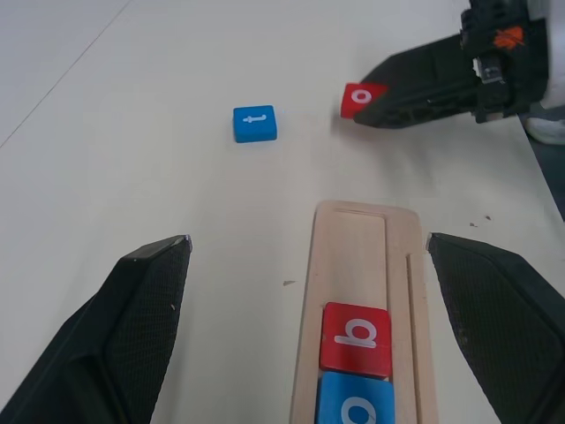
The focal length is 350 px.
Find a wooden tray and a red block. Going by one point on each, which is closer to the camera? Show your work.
Wooden tray: at (367, 247), depth: about 18.0 cm
Red block: at (356, 331), depth: about 15.1 cm
Comparison: 15.1 < 18.0
Answer: red block
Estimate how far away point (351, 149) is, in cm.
22.5
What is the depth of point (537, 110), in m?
0.189
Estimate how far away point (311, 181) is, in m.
0.209
